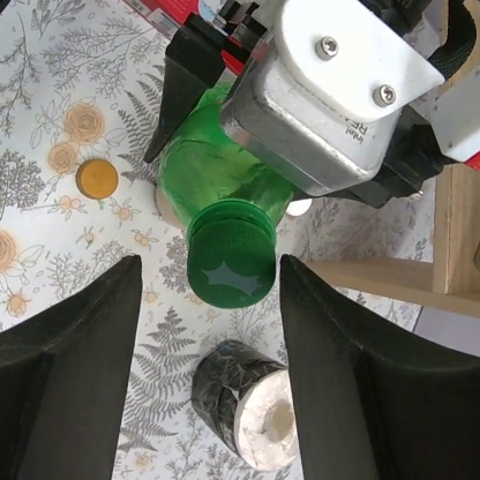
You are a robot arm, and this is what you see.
the green cap breadth (cm) = 2.8
camera range to the green cap (cm) = 14.3
depth order the tape roll vs the green bottle - farther = tape roll
